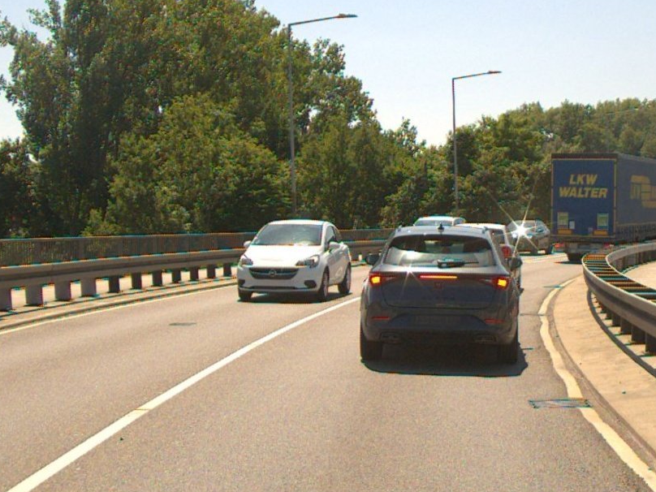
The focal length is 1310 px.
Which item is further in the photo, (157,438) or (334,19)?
(334,19)

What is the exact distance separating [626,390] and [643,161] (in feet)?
147

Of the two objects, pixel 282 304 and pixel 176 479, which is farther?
pixel 282 304

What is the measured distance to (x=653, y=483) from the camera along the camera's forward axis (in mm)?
7417

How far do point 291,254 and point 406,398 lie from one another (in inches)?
580

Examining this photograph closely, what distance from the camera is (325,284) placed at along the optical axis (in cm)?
2516

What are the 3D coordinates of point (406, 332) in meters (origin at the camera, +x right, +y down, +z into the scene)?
(0.79, 0.83, 13.21)

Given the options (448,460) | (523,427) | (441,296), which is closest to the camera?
(448,460)

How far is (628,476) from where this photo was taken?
7.71 metres

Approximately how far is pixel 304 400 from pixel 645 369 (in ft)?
11.2

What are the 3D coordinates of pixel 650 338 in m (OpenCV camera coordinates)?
(3.44, 0.93, 13.87)

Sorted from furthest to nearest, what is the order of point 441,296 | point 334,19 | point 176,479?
point 334,19
point 441,296
point 176,479

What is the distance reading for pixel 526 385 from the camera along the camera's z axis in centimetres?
1235

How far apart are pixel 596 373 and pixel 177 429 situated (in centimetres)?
471

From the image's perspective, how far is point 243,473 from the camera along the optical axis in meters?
7.93

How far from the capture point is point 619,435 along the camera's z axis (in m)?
9.04

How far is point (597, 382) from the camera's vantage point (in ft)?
39.1

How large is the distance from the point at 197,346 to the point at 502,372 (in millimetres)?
4295

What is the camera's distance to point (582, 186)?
49494 millimetres

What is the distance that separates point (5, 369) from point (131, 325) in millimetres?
5488

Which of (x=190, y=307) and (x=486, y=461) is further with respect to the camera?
(x=190, y=307)

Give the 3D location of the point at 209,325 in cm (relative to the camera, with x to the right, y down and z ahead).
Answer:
(-172, 110, 1926)

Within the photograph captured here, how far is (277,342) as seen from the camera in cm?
1646
